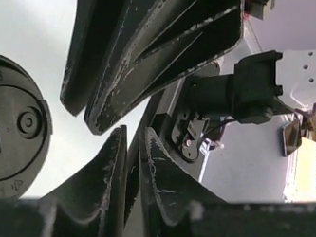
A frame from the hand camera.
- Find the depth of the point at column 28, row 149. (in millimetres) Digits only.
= 206
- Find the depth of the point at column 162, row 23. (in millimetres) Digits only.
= 150
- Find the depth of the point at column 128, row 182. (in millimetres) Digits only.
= 448
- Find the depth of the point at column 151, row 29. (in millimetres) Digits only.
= 146
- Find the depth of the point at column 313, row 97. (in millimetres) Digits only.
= 449
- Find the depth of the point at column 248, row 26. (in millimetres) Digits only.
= 797
